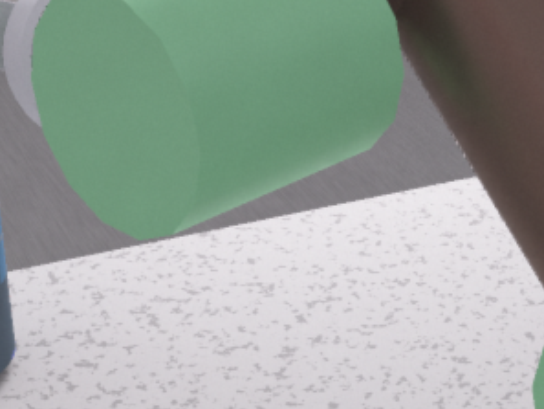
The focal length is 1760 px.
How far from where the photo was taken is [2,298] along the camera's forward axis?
73.7 centimetres

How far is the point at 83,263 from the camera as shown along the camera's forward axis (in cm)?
84.2

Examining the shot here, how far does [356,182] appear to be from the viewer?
2.439 m

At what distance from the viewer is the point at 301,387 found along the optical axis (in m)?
0.735

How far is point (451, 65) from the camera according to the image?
0.481 metres
